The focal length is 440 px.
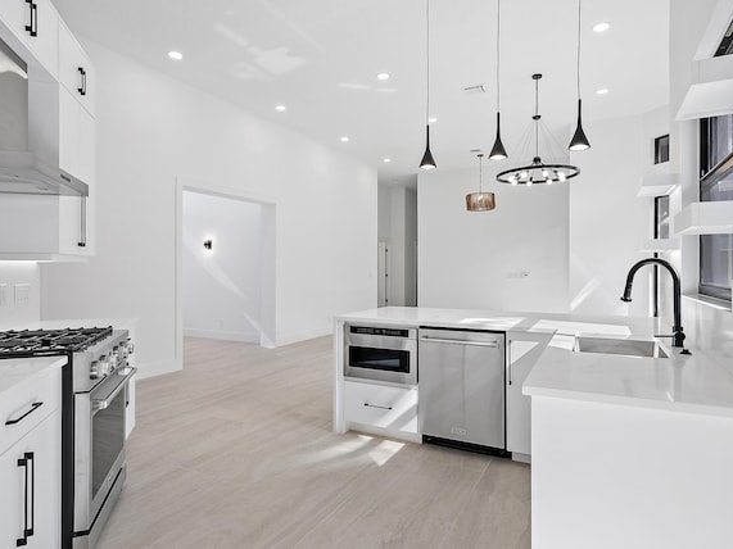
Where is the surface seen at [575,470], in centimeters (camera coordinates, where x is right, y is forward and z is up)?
(60, 125, -56)

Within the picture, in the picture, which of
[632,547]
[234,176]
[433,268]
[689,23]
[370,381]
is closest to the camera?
[632,547]

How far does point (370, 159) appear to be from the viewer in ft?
28.9

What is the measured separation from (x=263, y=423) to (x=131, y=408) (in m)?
0.96

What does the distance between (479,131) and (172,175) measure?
458cm

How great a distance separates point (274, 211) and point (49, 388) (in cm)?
513

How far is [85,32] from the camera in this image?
13.5 ft

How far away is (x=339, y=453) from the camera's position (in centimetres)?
278

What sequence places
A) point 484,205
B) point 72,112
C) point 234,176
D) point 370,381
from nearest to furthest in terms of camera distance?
point 72,112
point 370,381
point 234,176
point 484,205

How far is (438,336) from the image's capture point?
109 inches

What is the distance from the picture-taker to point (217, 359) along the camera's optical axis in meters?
5.77

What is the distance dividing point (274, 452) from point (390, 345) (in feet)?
3.28

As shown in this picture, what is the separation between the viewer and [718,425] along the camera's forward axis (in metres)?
1.11

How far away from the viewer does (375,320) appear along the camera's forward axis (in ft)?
9.63

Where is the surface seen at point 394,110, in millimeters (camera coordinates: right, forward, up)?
(399, 6140, 2279)

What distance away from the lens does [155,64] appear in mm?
4782

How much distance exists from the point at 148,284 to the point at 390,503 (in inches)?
148

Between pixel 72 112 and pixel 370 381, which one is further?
pixel 370 381

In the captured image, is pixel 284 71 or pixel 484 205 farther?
pixel 484 205

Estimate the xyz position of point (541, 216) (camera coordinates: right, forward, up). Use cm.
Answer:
(349, 873, 117)

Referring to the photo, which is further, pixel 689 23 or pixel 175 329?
pixel 175 329

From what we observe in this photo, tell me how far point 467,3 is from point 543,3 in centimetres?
63

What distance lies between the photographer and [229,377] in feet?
15.8
